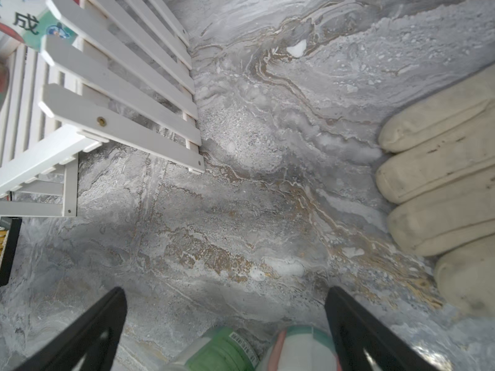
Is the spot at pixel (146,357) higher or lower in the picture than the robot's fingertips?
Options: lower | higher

lower

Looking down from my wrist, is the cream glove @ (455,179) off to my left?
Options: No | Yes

No

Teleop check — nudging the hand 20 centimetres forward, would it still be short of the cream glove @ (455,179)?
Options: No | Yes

No

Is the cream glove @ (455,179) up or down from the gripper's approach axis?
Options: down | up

up

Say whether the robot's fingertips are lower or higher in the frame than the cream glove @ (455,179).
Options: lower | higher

lower

